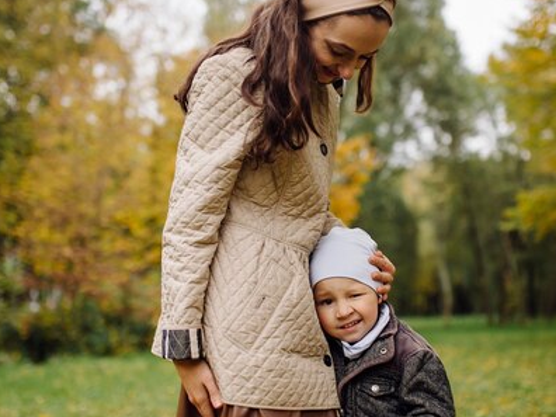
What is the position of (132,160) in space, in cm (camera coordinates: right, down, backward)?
(-343, -113, -1737)

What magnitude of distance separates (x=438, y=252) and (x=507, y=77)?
62.1 feet

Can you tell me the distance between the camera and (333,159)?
95.4 inches

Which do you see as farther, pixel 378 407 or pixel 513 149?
pixel 513 149

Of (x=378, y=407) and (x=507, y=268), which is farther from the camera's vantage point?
(x=507, y=268)

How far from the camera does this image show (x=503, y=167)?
29.8 meters

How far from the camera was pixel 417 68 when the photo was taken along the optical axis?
25.4 m

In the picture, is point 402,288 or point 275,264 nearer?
point 275,264

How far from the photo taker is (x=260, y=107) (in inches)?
80.0

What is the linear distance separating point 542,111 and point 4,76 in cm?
1432

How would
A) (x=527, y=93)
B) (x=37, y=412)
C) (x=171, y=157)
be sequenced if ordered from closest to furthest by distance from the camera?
(x=37, y=412), (x=527, y=93), (x=171, y=157)

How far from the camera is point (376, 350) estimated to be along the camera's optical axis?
2230mm

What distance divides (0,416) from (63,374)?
4.68 m

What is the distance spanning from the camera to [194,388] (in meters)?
2.05

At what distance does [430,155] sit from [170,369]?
16.1 m

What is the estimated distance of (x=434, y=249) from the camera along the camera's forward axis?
36.7m

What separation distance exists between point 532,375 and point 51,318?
35.0 feet

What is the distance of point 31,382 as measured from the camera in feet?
41.6

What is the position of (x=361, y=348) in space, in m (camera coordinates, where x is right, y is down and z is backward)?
(0.26, 0.44, -2.25)

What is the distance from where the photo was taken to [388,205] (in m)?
26.3

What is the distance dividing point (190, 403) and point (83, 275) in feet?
49.6

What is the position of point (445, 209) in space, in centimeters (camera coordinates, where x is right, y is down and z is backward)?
(737, 6, -3180)

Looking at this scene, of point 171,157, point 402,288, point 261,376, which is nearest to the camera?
point 261,376
